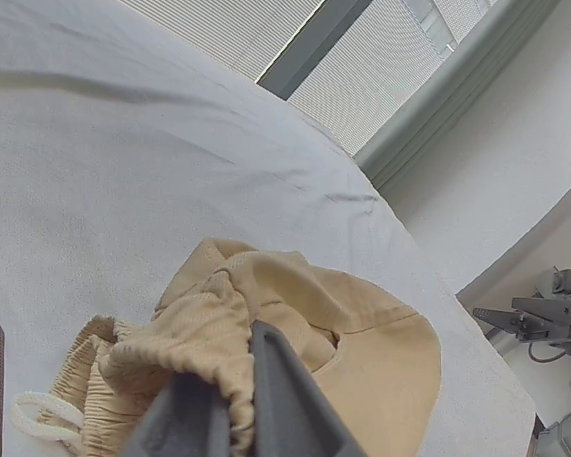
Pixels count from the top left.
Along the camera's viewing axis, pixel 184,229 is 43 centimetres out.
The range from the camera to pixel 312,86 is 154 centimetres.
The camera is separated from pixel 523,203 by 182 centimetres.
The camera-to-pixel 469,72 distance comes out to 177 centimetres.
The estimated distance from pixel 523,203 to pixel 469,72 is 78 centimetres.
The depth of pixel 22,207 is 27 centimetres.
